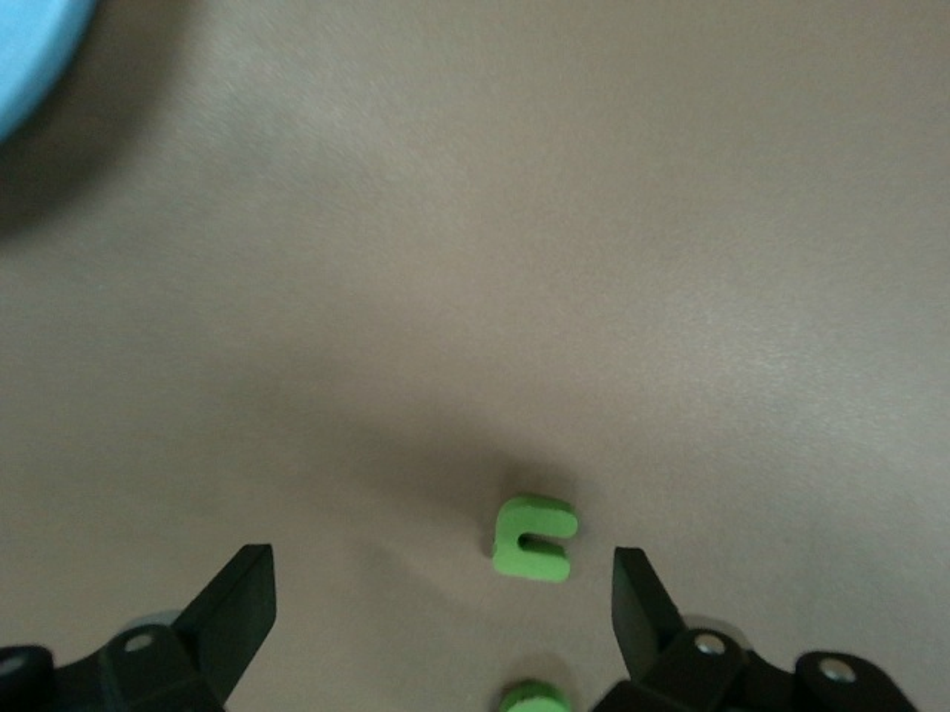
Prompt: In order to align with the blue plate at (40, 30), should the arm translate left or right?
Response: The blue plate at (40, 30)? left.

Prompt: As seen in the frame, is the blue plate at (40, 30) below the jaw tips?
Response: No.

